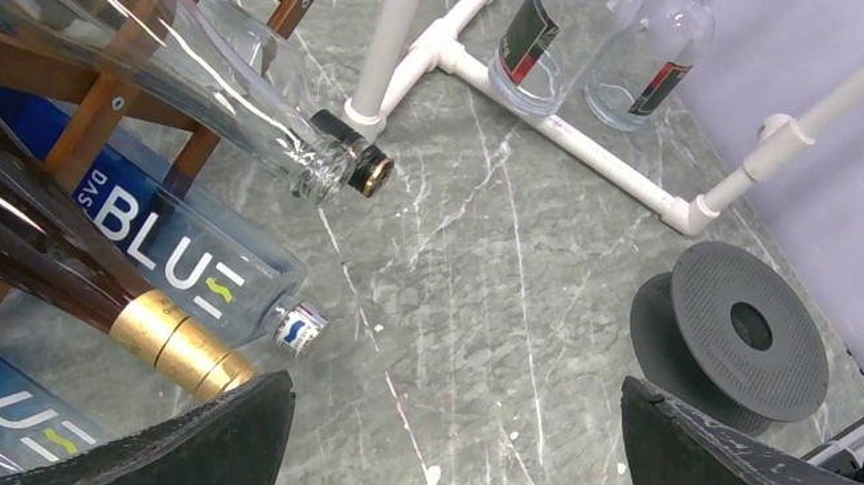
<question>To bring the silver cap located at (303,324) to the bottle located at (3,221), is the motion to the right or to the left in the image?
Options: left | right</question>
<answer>left</answer>
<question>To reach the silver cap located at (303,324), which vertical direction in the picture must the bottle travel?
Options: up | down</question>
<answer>down</answer>
